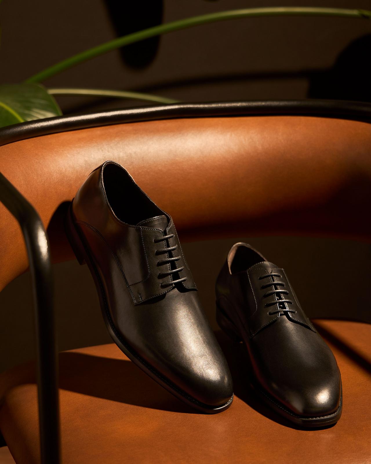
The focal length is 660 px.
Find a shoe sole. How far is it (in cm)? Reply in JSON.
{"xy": [112, 331], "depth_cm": 61.0}
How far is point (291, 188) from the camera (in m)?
0.755
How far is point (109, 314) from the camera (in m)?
0.623
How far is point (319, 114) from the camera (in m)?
0.781
